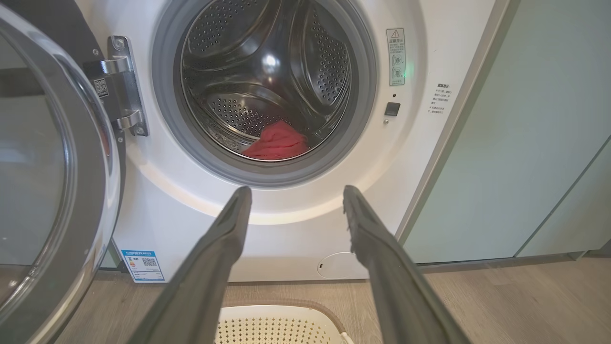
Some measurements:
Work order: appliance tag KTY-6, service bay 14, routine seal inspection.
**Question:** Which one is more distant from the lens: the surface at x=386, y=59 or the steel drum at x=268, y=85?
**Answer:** The steel drum at x=268, y=85

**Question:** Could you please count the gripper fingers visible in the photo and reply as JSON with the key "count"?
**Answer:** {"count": 2}

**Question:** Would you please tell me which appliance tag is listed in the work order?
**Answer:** The appliance tag listed is KTY-6.

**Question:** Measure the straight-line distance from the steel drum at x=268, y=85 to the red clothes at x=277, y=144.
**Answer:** 194 mm

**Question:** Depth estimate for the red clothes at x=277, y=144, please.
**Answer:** 587 mm

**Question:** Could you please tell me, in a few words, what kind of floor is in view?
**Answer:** A wood-look floor

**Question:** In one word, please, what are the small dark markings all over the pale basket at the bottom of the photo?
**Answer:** Holes

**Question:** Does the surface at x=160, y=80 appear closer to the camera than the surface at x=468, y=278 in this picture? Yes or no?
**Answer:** Yes

